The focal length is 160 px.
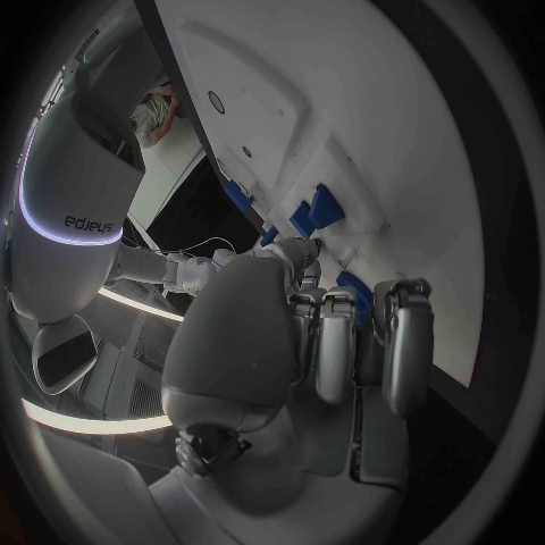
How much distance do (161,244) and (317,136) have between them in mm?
1682

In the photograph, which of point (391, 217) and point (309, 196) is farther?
point (309, 196)

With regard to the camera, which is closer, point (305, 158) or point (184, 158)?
point (305, 158)

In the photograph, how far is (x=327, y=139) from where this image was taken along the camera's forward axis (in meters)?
0.07

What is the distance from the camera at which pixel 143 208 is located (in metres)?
1.16

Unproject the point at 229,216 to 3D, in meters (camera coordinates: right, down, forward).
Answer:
(-0.448, -0.456, 1.448)

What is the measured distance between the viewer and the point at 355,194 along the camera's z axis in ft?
0.24

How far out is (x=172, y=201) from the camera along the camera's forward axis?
4.113 feet

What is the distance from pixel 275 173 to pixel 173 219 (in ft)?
5.17

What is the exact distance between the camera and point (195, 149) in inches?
49.81

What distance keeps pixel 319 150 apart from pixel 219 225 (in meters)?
1.52

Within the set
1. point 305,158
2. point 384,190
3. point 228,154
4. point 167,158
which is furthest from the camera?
point 167,158

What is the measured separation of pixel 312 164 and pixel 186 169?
1.69 m

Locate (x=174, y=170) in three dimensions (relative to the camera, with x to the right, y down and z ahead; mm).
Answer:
(-1016, -831, 1224)

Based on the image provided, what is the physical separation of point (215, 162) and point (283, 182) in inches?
14.12

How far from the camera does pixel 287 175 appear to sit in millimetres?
134

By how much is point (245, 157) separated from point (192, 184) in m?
1.52

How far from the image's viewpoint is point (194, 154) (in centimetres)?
127.4

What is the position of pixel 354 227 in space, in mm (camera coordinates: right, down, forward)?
(54, -25, 94)

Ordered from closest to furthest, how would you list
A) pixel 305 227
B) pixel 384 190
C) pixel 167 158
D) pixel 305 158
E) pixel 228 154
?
pixel 384 190
pixel 305 158
pixel 305 227
pixel 228 154
pixel 167 158

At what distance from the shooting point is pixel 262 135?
98mm

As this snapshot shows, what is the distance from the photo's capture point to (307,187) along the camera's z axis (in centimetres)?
10.7

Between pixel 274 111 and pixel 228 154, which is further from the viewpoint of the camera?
pixel 228 154
